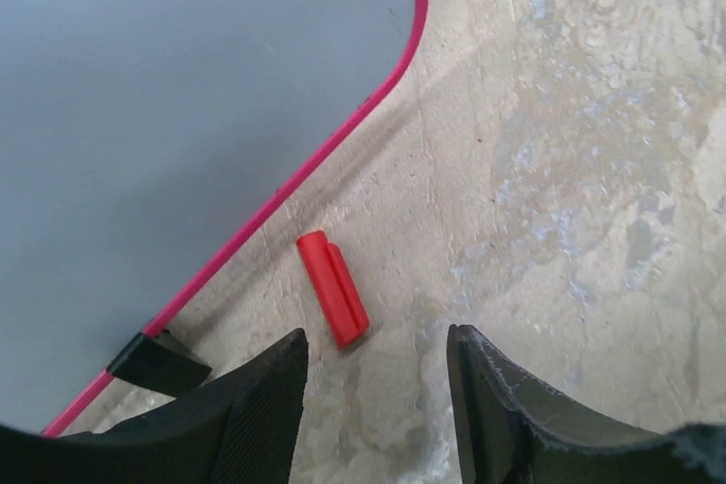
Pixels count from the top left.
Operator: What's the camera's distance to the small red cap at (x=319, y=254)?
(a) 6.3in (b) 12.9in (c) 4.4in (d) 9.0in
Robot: (a) 6.3in
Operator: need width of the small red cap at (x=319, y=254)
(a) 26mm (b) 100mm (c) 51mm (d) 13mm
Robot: (d) 13mm
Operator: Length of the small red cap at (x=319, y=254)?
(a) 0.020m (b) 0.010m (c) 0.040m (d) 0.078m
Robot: (c) 0.040m
